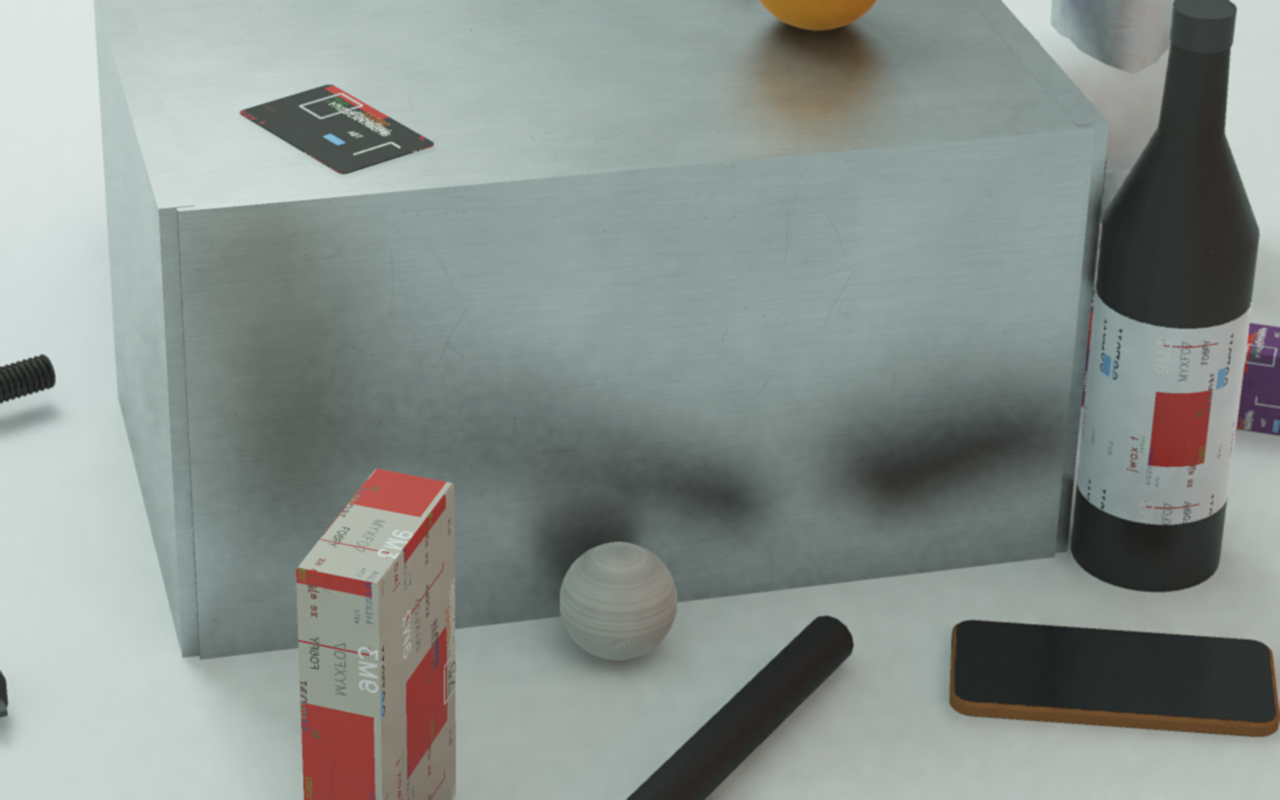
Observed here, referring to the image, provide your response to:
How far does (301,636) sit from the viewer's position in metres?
1.43

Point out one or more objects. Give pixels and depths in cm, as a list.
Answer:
- ball (618, 601): 162.5 cm
- card (336, 129): 161.1 cm

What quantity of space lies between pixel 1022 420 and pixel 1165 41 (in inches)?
14.13

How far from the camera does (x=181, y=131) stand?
1607 millimetres

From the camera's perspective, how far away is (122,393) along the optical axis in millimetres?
1840

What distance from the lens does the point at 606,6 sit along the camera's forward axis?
5.736 feet

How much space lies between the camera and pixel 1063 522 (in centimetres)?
174.5

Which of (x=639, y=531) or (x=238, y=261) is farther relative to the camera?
(x=639, y=531)

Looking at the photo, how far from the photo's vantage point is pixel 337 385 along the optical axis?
5.242ft

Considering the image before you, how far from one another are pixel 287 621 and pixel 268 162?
22.8 cm

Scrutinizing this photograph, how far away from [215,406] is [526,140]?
0.19 metres

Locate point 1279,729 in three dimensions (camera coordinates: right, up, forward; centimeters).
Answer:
(30.2, -15.5, 162.1)

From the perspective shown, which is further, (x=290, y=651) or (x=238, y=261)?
(x=290, y=651)

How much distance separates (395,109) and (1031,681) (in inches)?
16.04

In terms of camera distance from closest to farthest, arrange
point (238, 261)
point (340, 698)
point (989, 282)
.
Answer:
point (340, 698) < point (238, 261) < point (989, 282)

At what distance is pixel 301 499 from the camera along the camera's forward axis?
1623 mm

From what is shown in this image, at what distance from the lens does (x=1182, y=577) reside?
67.79 inches

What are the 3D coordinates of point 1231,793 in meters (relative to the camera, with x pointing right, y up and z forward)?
(0.271, -0.180, 1.575)
